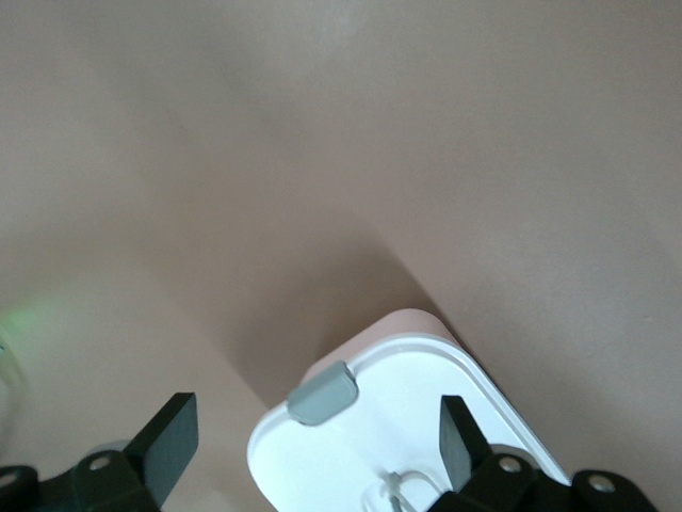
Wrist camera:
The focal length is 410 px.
the lid at (426, 428) range from camera = 345 mm
